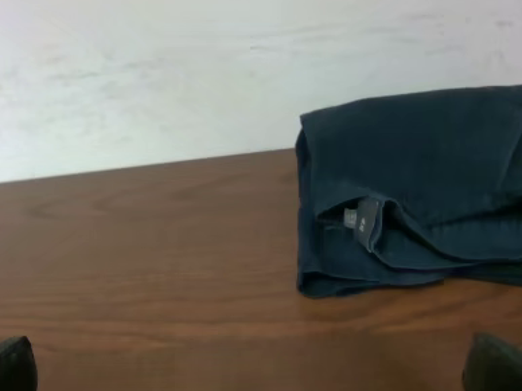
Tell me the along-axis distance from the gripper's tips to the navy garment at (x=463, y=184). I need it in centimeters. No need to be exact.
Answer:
The navy garment at (x=463, y=184) is 27 cm ahead.
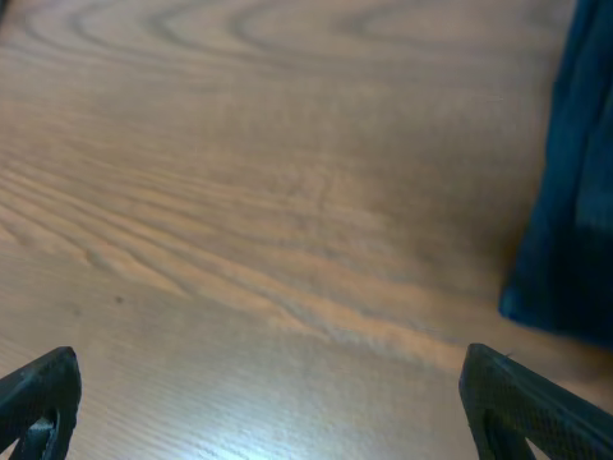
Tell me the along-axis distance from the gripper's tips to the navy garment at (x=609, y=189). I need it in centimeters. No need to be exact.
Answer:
The navy garment at (x=609, y=189) is 11 cm ahead.
